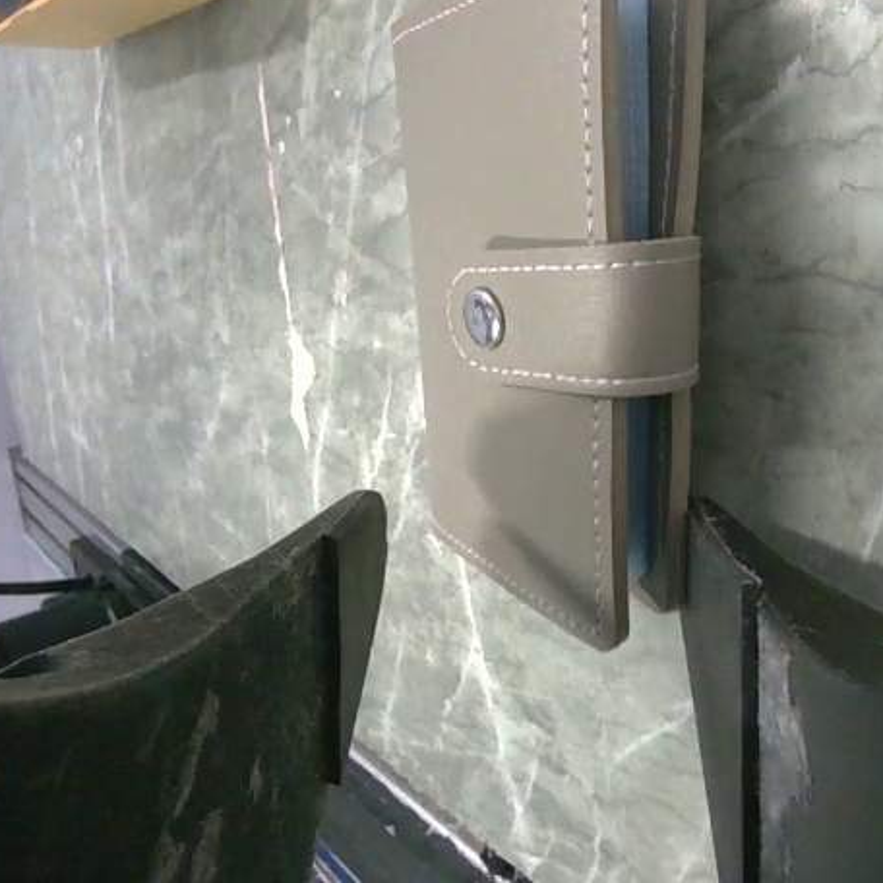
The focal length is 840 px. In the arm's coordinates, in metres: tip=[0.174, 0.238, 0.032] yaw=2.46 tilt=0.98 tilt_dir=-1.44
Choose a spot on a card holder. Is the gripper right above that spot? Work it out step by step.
Card holder: pixel (556, 303)
Going straight down, the gripper lands at: (530, 519)
Error right in the image ≈ 0.014 m
Error up in the image ≈ 0.040 m
Image right, in the arm's axes = (cos(yaw), sin(yaw)) = (cos(2.46), sin(2.46)) = (-0.777, 0.630)
Image up, in the arm's axes = (-sin(yaw), cos(yaw)) = (-0.630, -0.777)
Move = error right × image right + error up × image up = 0.014 × (-0.777, 0.630) + 0.040 × (-0.630, -0.777) = (-0.036, -0.022) m
Target = tip + move = (0.174, 0.238) + (-0.036, -0.022) = (0.138, 0.216) m
Length of the move = √((-0.036)² + (-0.022)²) = 0.042 m
Lined up (within 0.02 m)? 0.042 ≥ 0.02, so no
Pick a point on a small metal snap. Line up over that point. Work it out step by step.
Small metal snap: pixel (483, 310)
Going straight down, the gripper lands at: (530, 519)
Error right in the image ≈ -0.001 m
Error up in the image ≈ 0.038 m
Image right, in the arm's axes = (cos(yaw), sin(yaw)) = (cos(2.46), sin(2.46)) = (-0.777, 0.630)
Image up, in the arm's axes = (-sin(yaw), cos(yaw)) = (-0.630, -0.777)
Move = error right × image right + error up × image up = -0.001 × (-0.777, 0.630) + 0.038 × (-0.630, -0.777) = (-0.023, -0.030) m
Target = tip + move = (0.174, 0.238) + (-0.023, -0.030) = (0.151, 0.208) m
Length of the move = √((-0.023)² + (-0.030)²) = 0.038 m
Lined up to begin with (within 0.02 m)? 0.038 ≥ 0.02, so no
